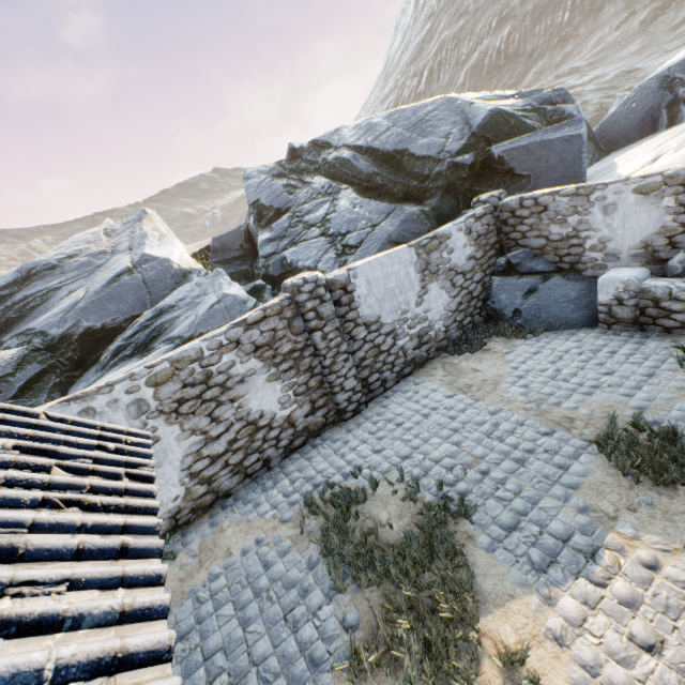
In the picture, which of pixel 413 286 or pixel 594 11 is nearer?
pixel 413 286

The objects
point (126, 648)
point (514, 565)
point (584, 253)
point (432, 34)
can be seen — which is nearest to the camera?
point (126, 648)

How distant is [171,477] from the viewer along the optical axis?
5945 mm

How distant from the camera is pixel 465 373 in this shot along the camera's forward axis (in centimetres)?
780

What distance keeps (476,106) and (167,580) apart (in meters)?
15.8

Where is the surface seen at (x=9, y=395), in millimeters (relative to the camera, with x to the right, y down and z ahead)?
(-10290, 1635, 10570)

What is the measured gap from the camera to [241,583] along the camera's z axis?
4836 millimetres

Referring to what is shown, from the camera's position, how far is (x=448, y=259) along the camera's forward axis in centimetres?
852

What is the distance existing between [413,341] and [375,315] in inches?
54.3

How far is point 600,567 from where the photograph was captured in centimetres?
367

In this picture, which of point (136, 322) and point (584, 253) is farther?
point (136, 322)

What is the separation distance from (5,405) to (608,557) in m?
5.85

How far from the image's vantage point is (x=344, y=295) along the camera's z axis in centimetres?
712

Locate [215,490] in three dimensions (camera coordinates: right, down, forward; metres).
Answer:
(-2.36, 2.76, 6.38)

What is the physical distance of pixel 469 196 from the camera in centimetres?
1141

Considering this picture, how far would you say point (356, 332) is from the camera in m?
7.44

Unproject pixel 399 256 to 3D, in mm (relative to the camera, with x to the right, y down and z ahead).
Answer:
(1291, -1943, 7723)

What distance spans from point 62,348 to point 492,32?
86609 millimetres

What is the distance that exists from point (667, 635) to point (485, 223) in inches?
326

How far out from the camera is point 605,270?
7.82 metres

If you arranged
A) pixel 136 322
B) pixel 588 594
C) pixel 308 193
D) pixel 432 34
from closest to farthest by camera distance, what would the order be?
pixel 588 594, pixel 136 322, pixel 308 193, pixel 432 34

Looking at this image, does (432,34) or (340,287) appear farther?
(432,34)

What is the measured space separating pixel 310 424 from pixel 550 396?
4636mm
